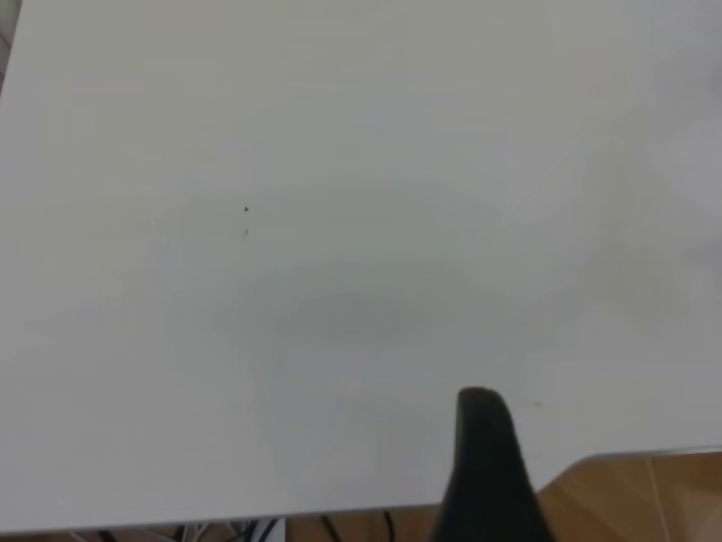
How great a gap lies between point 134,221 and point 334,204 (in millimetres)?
153

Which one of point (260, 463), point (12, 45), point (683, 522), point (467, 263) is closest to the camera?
point (260, 463)

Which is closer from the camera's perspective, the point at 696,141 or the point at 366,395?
the point at 366,395

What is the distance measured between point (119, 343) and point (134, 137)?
18.1cm

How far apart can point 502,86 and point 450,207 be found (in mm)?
126

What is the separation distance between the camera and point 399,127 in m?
0.562

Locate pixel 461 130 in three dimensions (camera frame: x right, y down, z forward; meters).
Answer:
(0.075, -0.120, 0.558)

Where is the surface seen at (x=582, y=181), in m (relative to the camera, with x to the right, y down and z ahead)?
(0.164, -0.075, 0.533)

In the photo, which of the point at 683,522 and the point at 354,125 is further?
the point at 683,522

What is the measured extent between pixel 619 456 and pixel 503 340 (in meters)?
0.103

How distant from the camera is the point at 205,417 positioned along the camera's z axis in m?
0.460

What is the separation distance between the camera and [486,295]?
0.493 metres

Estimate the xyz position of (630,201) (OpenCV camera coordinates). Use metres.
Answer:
(0.196, -0.059, 0.523)

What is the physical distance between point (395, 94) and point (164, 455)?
33.5cm

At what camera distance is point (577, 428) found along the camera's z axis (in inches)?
17.67

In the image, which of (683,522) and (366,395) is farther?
(683,522)

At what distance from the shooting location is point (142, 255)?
1.694ft

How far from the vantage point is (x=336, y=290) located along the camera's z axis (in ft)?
1.636

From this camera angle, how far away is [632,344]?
1.552 ft

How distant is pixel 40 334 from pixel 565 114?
43.2 centimetres

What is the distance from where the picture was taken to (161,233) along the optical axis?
0.525 metres

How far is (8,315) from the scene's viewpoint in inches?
19.62

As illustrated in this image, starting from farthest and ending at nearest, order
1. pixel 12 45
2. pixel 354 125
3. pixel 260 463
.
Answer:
pixel 12 45 → pixel 354 125 → pixel 260 463
